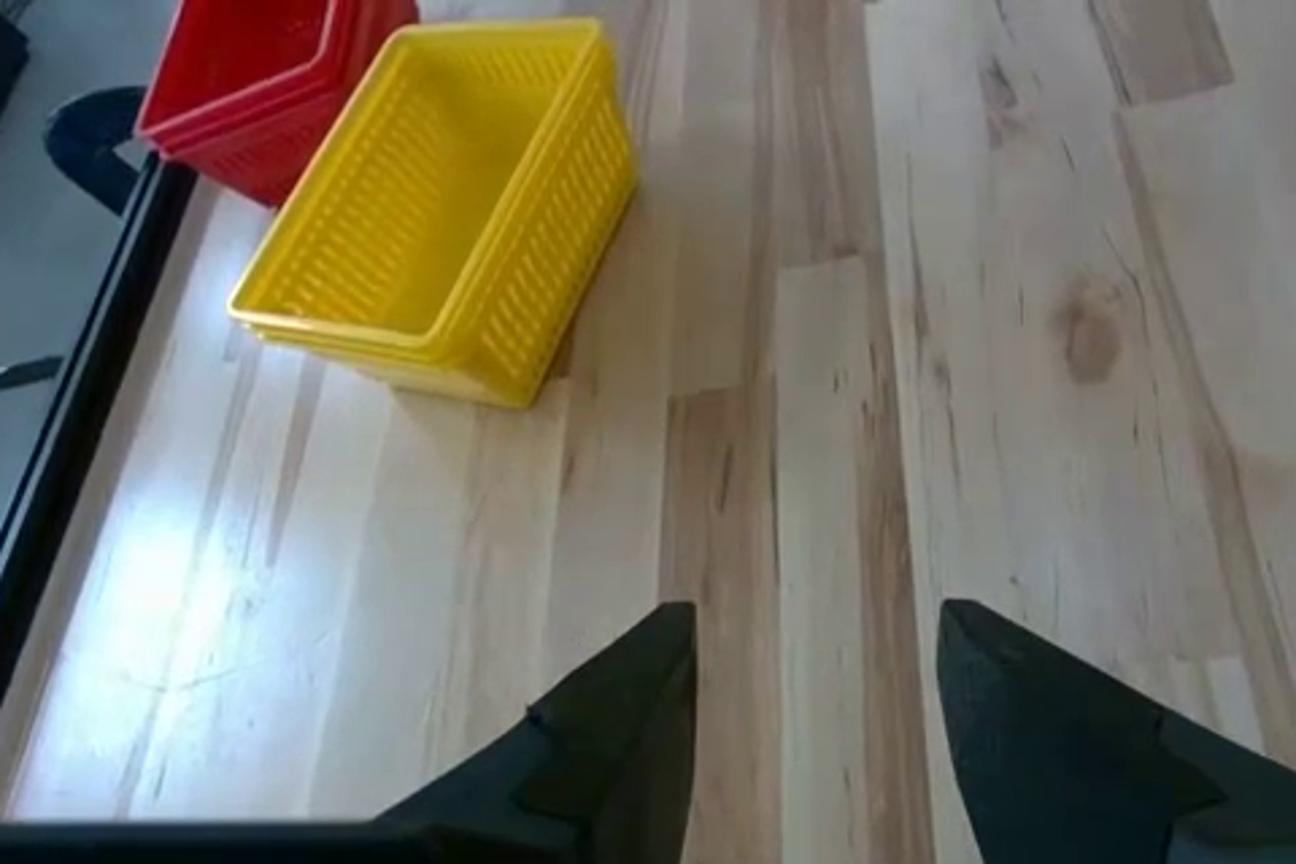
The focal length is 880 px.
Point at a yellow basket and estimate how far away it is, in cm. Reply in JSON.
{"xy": [433, 247], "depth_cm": 41.4}
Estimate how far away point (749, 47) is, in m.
0.420
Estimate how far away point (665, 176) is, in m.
0.400
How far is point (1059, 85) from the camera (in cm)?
34.9
